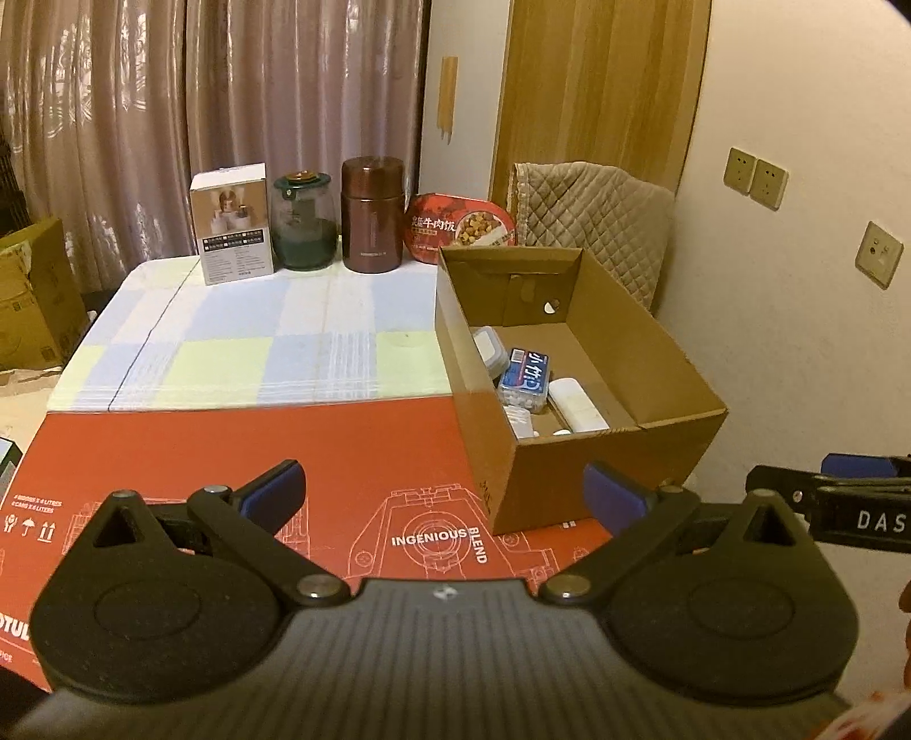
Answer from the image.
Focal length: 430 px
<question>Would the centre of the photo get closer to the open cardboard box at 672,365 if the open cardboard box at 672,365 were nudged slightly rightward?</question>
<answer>No.</answer>
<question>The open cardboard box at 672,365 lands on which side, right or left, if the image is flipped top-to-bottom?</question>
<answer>Right.</answer>
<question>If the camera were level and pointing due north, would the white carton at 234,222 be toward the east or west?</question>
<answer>West.</answer>
